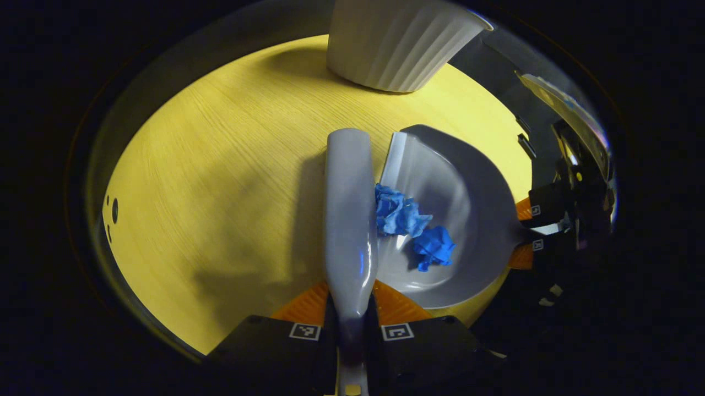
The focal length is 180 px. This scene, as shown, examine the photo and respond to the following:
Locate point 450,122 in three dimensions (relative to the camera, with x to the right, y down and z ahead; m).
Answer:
(0.151, -0.136, 0.212)

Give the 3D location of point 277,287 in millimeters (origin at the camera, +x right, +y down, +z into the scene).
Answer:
(-76, 101, 150)

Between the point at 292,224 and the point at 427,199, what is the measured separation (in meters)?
0.15

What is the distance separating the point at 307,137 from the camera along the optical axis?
7.17 inches

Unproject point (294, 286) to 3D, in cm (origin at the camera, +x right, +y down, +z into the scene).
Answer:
(-5.7, 9.8, 15.3)

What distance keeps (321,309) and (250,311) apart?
12.7 cm

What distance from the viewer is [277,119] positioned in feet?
0.59

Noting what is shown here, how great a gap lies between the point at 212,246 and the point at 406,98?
1.109 feet

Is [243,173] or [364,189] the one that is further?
[243,173]

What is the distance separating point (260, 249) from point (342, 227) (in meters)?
0.10

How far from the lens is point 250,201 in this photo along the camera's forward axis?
162mm

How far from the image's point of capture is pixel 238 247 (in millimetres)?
152

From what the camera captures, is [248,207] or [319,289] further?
[248,207]

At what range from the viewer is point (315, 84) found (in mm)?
199

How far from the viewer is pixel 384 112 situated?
201 mm

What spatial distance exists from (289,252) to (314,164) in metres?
0.10

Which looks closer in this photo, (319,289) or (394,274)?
(319,289)

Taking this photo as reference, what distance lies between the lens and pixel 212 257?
0.14m

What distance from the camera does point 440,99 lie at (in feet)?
0.72

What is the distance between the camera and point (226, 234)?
15.2cm

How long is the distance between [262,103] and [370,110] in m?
0.15
